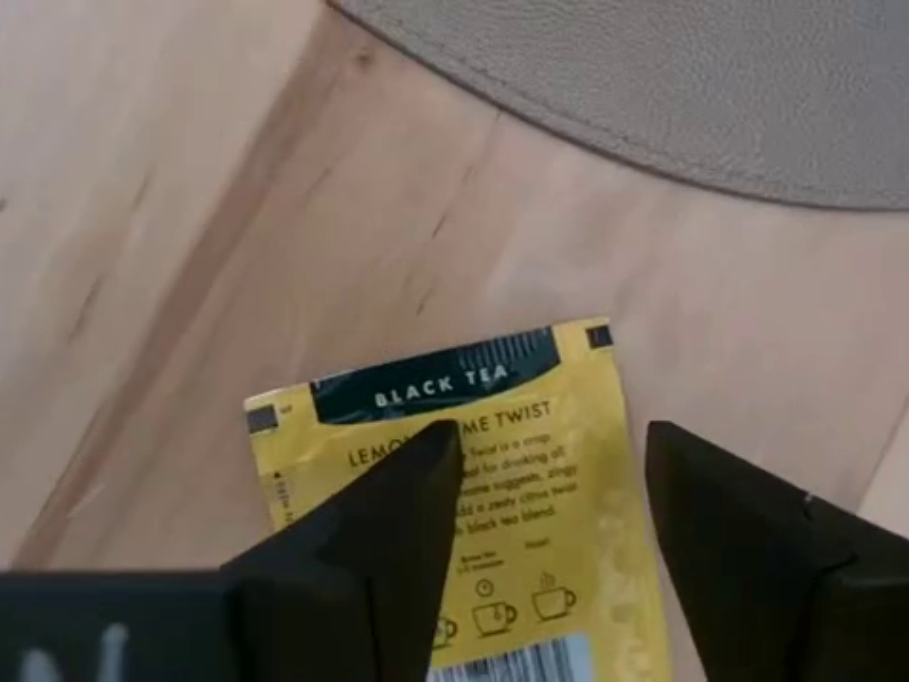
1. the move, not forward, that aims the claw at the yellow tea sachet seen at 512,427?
Left 0.8cm, up 1.0cm
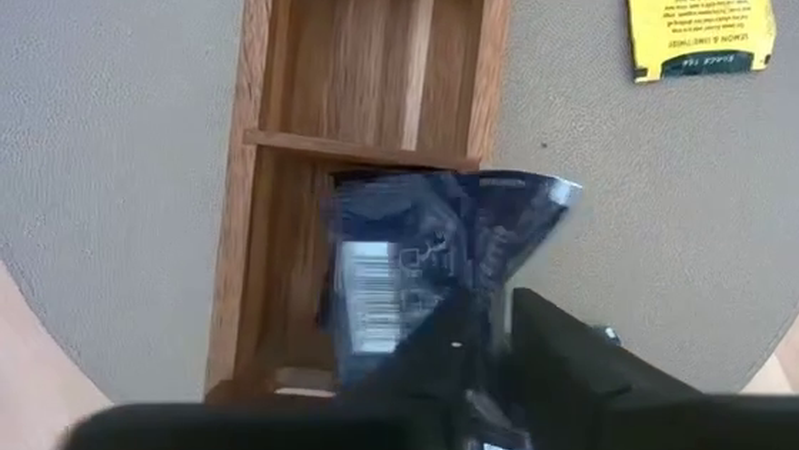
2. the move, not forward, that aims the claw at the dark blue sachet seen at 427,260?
Left 1.7cm, up 0.6cm
